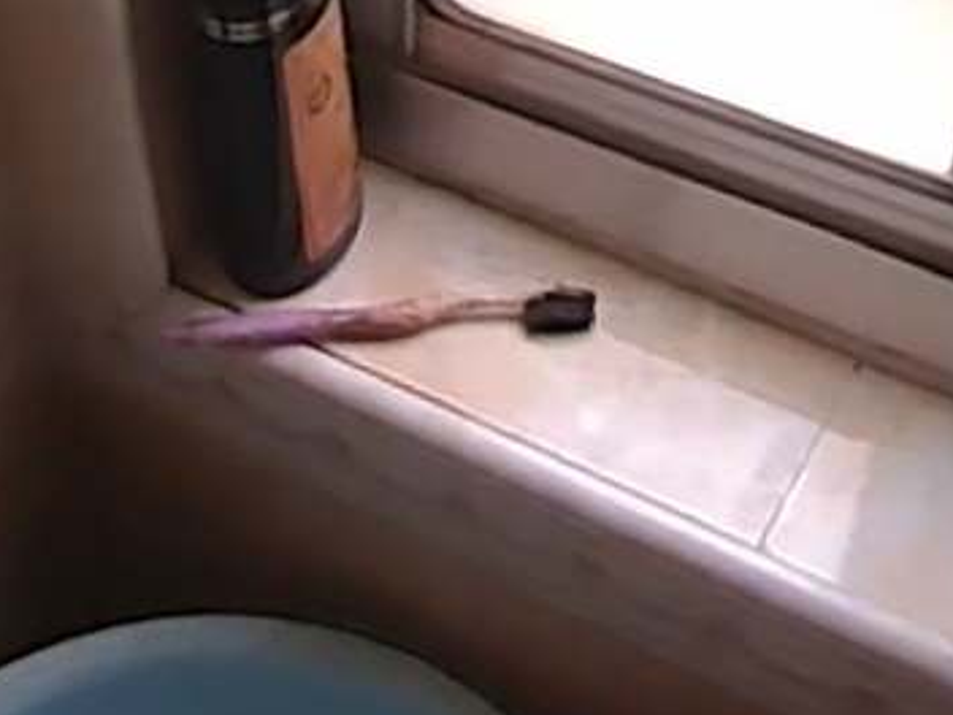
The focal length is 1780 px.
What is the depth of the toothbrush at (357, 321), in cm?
74.2
